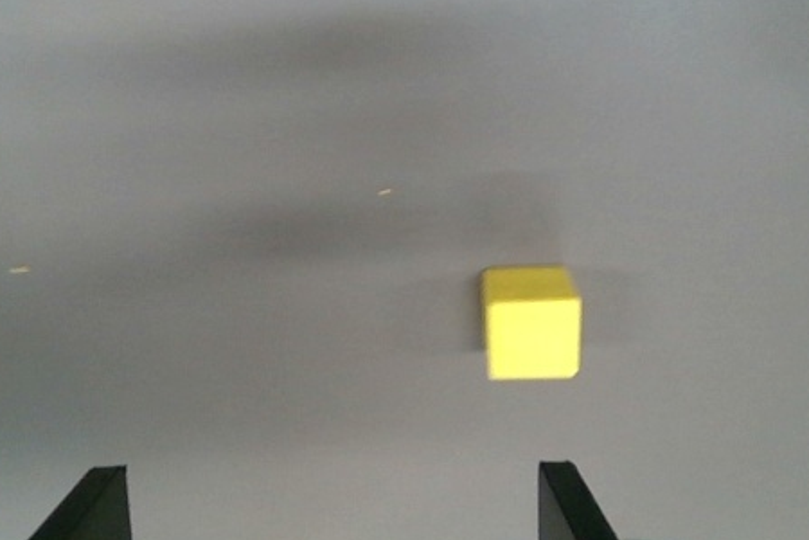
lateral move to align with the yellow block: 3.9 in right.
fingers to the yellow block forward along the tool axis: 8.8 in.
